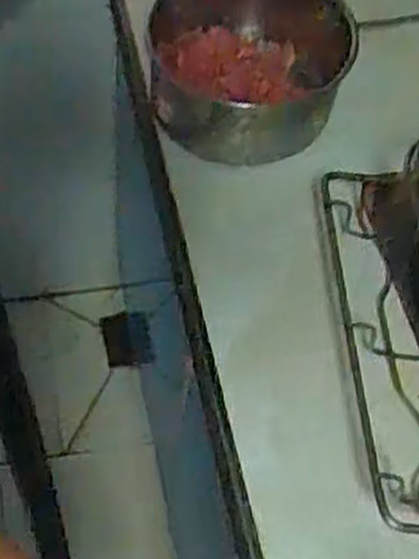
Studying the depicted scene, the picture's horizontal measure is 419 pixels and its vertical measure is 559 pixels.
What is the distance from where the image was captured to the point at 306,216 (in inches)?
22.32

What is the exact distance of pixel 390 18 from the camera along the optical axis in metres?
0.667

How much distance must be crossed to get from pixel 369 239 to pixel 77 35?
0.508 meters

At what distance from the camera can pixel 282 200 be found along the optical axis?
0.572m

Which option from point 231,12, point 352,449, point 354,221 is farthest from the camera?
point 231,12

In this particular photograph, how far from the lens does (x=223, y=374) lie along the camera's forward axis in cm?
48.1

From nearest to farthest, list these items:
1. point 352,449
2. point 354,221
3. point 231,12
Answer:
point 352,449
point 354,221
point 231,12

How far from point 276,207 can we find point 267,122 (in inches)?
2.32

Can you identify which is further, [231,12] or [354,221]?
[231,12]

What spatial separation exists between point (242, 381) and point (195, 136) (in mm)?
175

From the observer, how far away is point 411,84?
0.666 metres

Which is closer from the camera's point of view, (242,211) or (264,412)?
(264,412)

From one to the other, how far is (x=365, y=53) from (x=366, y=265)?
0.202 meters

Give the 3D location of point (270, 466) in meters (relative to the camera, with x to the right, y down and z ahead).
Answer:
(0.034, 0.106, 0.465)

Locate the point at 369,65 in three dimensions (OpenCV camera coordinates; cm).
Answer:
(12.0, -16.2, 65.9)

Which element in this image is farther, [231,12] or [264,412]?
[231,12]

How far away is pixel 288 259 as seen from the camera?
54.2cm

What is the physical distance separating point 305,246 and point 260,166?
6.8cm

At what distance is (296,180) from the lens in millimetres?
582

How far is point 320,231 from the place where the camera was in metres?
0.556

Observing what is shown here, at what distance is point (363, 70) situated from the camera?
2.152 feet

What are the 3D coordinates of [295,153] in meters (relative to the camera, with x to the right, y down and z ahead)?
(0.058, -0.086, 0.587)

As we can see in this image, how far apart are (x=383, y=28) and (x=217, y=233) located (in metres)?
0.241
